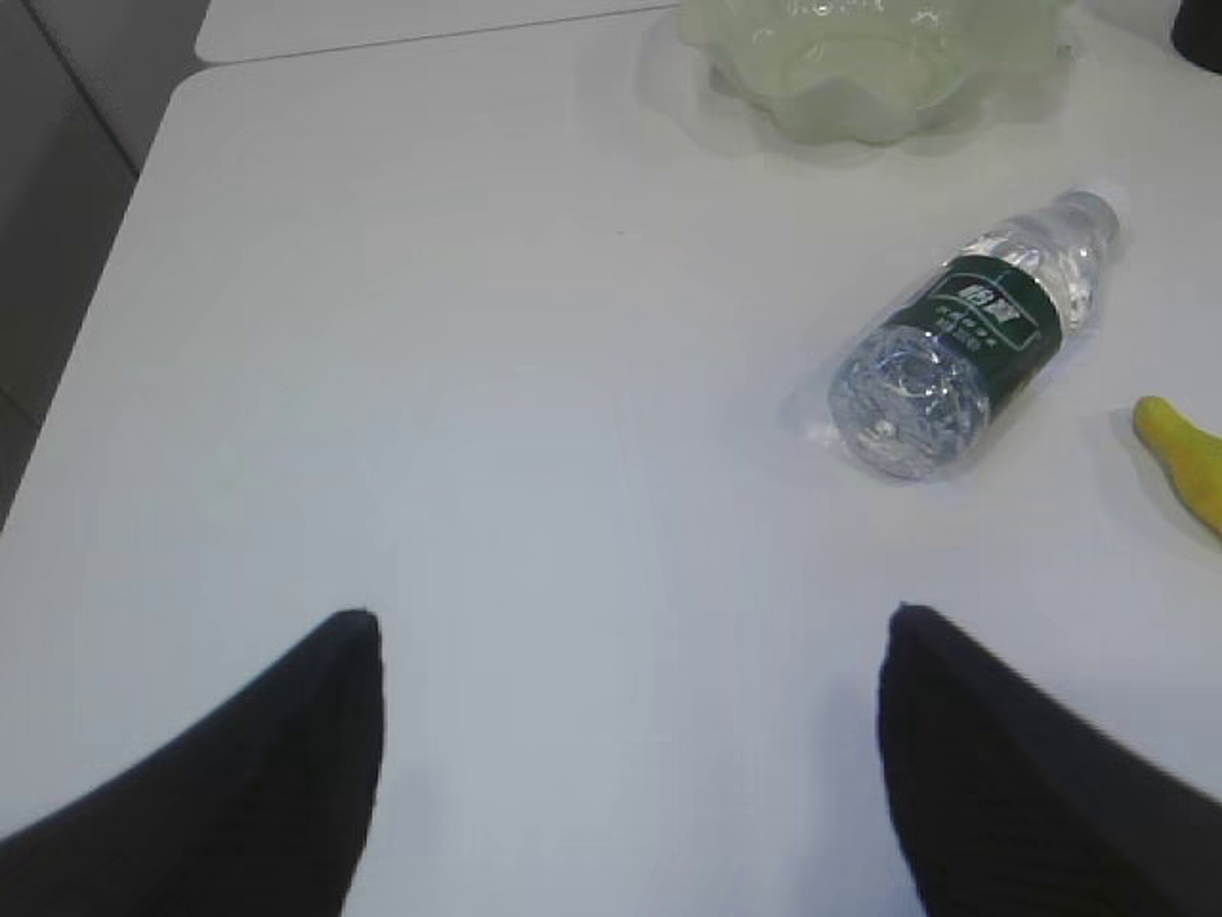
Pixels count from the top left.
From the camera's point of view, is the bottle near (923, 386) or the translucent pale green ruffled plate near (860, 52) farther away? The translucent pale green ruffled plate
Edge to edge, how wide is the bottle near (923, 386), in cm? About 5.4 cm
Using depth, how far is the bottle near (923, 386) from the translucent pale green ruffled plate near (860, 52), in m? About 0.317 m
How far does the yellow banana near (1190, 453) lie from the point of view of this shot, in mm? About 370 mm
